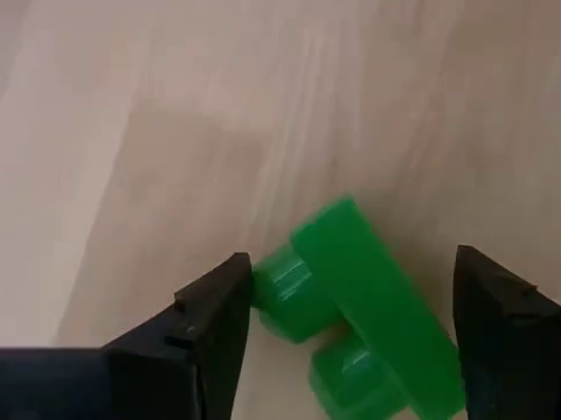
The green block @ (353, 309) lies at roughly 0.095 meters from the camera.
Pixel (341, 361) has a depth from the camera of 0.102 meters.
The depth at pixel (362, 314) is 0.095 meters.
Between pixel (187, 292) and pixel (450, 89), the lens is nearest to pixel (187, 292).
For pixel (548, 319) versus pixel (413, 54), closer to the camera is pixel (548, 319).
Along the camera's viewing axis, pixel (198, 338) is 0.062 meters out.
